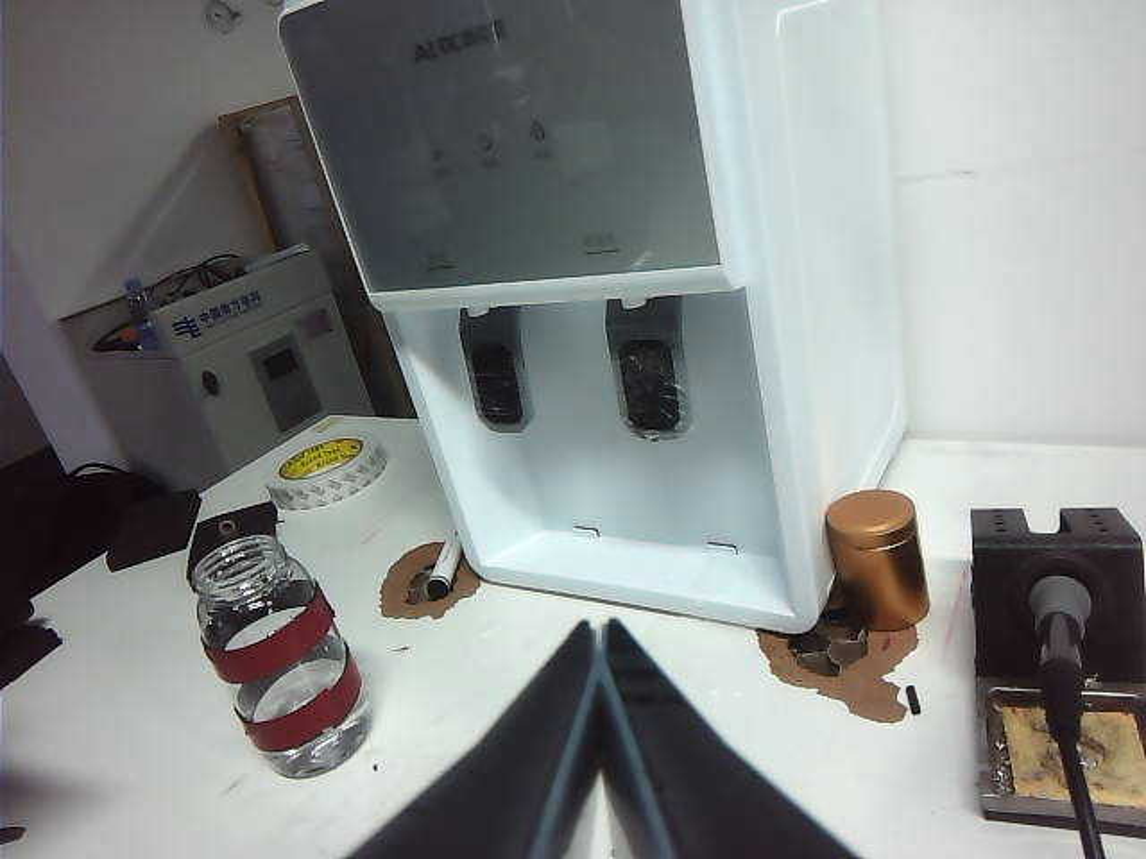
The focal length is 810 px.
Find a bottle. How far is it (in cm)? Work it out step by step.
Pixel: (273, 643)
Edges: (225, 545), (335, 764)
Size in the image = sqrt((335 - 225)**2 + (764 - 545)**2) = 245 px
Real size ~ 13.5 cm
Distance from the camera = focal length * real size / size in the image = 810 * 13.5 / 245 = 44.6 cm
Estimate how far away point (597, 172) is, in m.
0.375
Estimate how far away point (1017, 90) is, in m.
0.499
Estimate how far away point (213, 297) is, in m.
1.603
